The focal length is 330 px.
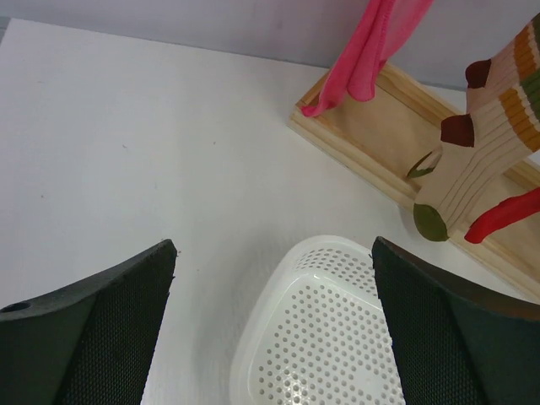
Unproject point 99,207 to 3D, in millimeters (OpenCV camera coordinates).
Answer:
(-228, 4, 429)

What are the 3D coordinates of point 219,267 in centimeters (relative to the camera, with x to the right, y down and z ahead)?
(-7.2, 8.3, 43.5)

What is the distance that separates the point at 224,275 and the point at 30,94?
1.253 ft

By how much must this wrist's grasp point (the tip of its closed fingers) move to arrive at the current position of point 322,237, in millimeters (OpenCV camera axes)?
(59, 21, 245)

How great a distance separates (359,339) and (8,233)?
17.88 inches

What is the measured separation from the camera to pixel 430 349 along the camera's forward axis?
94 mm

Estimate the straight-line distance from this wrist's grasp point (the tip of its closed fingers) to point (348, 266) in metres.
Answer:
0.300

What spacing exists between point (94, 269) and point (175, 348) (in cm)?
13.6

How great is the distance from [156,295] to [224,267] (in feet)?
1.036

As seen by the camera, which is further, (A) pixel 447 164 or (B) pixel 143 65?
(B) pixel 143 65

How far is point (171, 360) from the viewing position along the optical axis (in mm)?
374

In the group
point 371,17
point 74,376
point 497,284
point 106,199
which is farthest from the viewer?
point 497,284

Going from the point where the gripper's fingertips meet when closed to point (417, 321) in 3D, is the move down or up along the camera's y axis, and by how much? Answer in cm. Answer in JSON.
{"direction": "down", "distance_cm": 1.8}

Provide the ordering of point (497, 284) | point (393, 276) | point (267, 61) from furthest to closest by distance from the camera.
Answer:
point (267, 61), point (497, 284), point (393, 276)

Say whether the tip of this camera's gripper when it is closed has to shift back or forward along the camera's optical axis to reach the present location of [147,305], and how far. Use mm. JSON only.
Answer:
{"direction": "back", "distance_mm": 34}

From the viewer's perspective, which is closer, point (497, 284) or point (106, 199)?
point (106, 199)

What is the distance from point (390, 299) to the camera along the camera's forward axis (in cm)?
12.7

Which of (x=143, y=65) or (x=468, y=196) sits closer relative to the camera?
(x=468, y=196)

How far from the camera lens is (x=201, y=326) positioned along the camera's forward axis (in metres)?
0.398

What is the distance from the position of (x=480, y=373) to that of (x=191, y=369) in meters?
0.369

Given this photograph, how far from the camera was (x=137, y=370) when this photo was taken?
10.8 centimetres

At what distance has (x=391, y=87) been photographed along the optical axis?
0.650m

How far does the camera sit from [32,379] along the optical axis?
0.064 m

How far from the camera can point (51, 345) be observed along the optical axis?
0.067 meters

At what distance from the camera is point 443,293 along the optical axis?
0.086 meters

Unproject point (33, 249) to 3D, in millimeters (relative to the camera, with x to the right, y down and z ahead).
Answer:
(-286, 54, 388)
